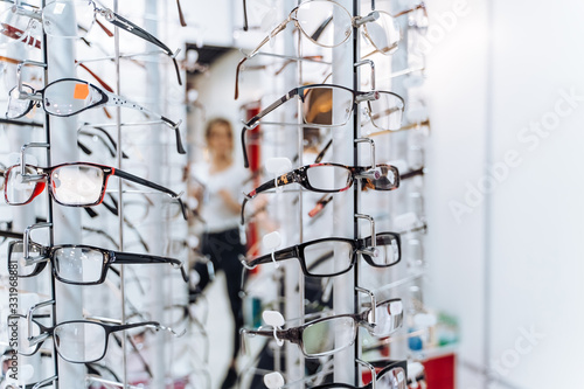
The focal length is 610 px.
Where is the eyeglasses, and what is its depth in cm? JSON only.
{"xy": [76, 262], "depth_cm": 66.8}
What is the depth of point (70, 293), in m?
0.687
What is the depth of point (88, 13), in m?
0.664
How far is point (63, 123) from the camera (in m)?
0.672
